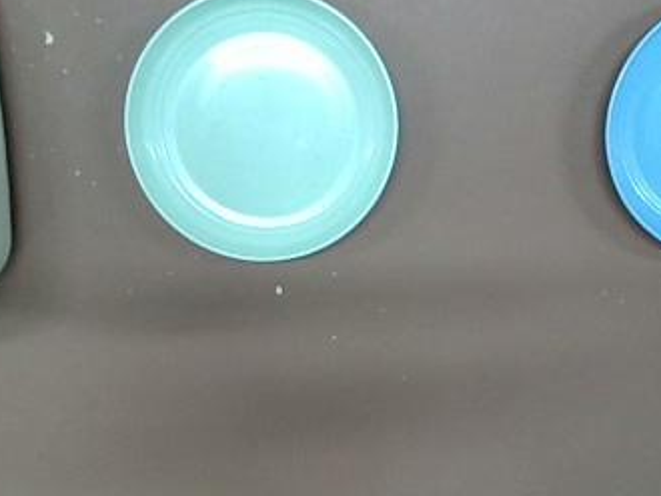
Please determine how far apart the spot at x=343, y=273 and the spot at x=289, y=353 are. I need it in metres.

Approximately 0.079 m.

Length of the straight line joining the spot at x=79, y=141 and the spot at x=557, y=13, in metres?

Approximately 0.371 m.

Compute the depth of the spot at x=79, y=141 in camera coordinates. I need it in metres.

Approximately 0.596 m.

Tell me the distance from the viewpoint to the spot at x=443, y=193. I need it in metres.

Approximately 0.597 m.

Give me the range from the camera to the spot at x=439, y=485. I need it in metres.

Approximately 0.645 m.

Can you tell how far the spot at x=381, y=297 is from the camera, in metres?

Approximately 0.614 m.

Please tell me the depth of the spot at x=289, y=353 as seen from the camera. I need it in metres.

Approximately 0.625 m.

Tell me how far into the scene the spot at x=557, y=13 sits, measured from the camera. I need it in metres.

Approximately 0.569 m.

